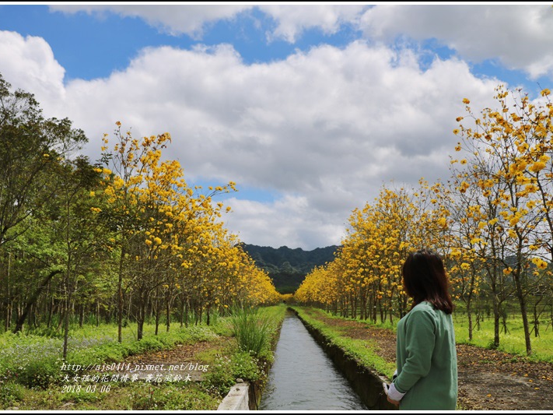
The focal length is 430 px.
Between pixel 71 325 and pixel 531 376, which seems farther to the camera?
pixel 71 325

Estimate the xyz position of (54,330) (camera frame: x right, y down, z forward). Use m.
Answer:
(-8.97, 4.95, 17.25)

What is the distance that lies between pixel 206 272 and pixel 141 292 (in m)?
7.23

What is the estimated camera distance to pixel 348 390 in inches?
418

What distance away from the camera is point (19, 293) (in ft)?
60.7

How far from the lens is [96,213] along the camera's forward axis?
33.5ft

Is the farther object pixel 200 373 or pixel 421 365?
pixel 200 373

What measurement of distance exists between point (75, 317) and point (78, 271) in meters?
14.6

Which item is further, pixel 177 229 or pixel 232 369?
pixel 177 229

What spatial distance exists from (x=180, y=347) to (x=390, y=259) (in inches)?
378

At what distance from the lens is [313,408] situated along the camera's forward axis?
890 centimetres

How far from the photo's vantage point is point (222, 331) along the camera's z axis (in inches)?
738

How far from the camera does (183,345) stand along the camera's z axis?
14.0 m

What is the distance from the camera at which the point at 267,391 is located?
1030cm

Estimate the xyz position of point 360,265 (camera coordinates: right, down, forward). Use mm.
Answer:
(4631, 3225, 24058)

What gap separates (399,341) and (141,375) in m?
6.72

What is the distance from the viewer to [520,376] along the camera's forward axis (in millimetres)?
8730

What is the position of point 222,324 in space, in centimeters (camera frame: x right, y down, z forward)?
(-277, 592, 2192)

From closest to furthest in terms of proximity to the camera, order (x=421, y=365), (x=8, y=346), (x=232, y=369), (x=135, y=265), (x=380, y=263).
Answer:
(x=421, y=365), (x=232, y=369), (x=8, y=346), (x=135, y=265), (x=380, y=263)

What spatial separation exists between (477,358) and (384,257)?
8811mm

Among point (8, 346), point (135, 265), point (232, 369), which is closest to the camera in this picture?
point (232, 369)

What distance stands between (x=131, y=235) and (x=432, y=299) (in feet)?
33.4

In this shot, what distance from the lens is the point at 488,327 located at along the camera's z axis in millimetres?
27630
